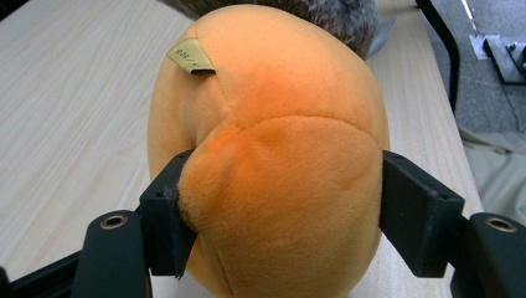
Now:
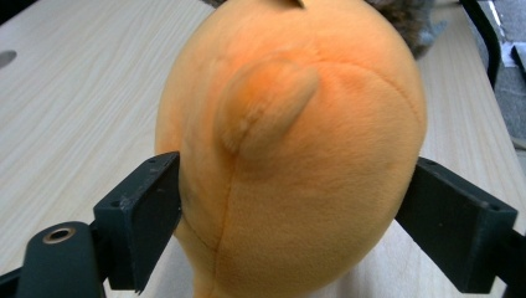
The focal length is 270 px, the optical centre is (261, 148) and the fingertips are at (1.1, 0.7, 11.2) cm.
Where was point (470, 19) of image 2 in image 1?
[429, 22]
